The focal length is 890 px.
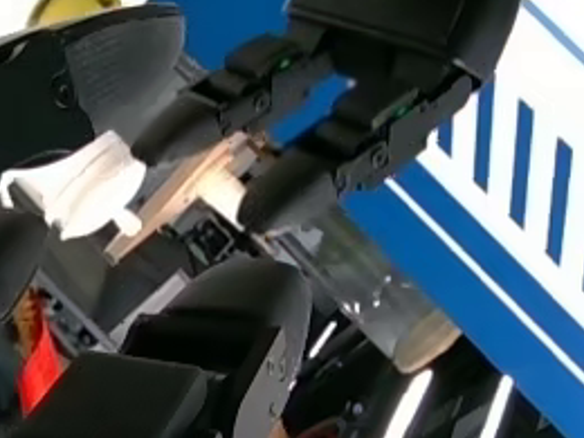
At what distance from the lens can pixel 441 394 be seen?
17.557ft

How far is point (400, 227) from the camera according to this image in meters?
1.335

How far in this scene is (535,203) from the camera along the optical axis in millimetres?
1253

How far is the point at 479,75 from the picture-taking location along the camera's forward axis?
0.360 metres

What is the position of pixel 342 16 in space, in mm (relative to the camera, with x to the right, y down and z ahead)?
(19, -82, 378)

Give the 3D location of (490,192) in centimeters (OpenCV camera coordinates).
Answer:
(26.2, -3.4, 127.1)

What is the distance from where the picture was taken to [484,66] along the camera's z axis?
360 millimetres

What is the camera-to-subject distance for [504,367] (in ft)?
4.394

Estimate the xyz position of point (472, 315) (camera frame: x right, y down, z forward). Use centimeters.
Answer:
(25.4, 14.1, 133.4)

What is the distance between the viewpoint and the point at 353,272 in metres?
1.695

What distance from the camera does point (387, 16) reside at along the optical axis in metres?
0.367

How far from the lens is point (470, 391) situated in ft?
17.440
